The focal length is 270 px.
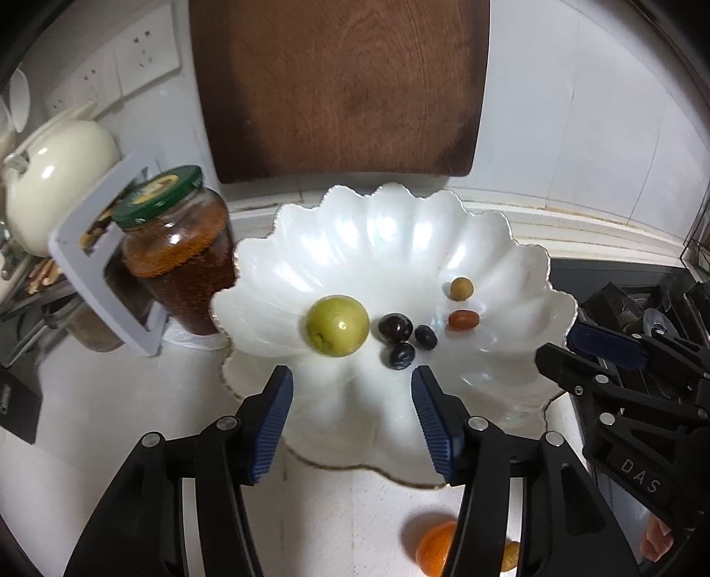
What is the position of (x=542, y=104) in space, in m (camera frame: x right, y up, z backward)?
(0.223, 0.230, -0.195)

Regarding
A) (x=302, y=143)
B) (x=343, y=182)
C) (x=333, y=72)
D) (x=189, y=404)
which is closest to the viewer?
(x=333, y=72)

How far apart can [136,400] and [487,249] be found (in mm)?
397

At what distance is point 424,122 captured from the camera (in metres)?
0.208

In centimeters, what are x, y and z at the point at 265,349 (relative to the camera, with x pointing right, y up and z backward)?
(-6.5, -3.6, -19.6)

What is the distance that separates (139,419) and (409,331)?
0.267 meters

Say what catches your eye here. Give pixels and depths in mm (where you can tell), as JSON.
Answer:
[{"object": "wooden cutting board", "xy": [341, 84], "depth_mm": 182}, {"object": "pale counter", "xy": [89, 399]}, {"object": "white tiled wall", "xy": [577, 124]}, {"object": "jar", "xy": [177, 253], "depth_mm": 167}]

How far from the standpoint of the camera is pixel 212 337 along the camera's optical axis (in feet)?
0.793

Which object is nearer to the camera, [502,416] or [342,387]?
[502,416]

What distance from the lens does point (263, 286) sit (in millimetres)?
225

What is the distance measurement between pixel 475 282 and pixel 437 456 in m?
0.224

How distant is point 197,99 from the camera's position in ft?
0.630

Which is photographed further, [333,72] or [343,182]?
[343,182]

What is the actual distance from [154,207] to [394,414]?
0.224 meters

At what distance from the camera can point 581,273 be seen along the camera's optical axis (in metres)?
0.281

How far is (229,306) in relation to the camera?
187 millimetres

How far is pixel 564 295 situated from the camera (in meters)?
0.178

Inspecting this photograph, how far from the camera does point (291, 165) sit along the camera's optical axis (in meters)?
0.242
